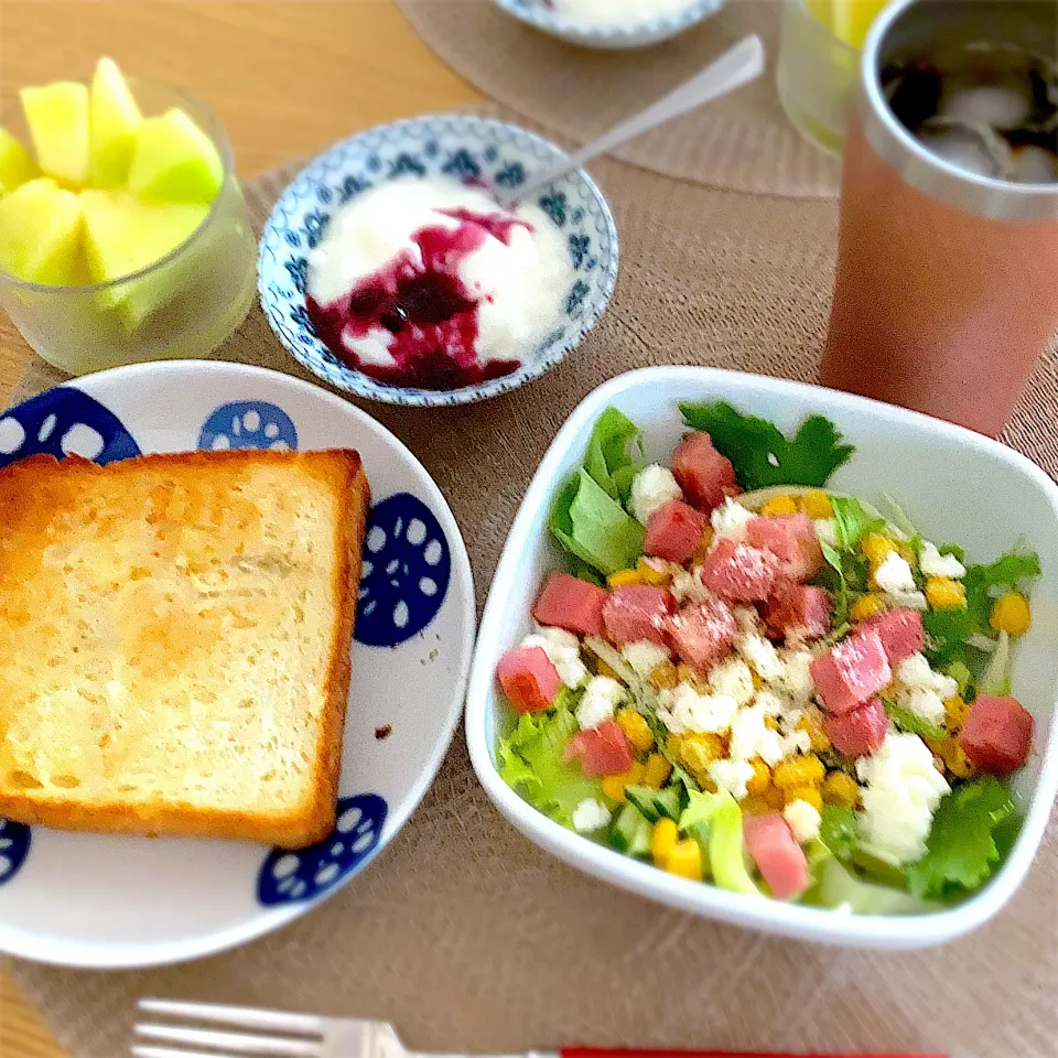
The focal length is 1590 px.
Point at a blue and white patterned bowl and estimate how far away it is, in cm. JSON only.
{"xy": [433, 158], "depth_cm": 50.9}
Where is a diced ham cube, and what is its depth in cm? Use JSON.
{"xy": [777, 855], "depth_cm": 37.0}
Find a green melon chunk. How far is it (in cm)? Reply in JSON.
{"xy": [137, 248], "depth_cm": 47.0}
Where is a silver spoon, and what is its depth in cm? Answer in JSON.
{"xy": [658, 111], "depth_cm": 53.6}
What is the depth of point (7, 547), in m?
0.44
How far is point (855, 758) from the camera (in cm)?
39.2
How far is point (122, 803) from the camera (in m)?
0.40
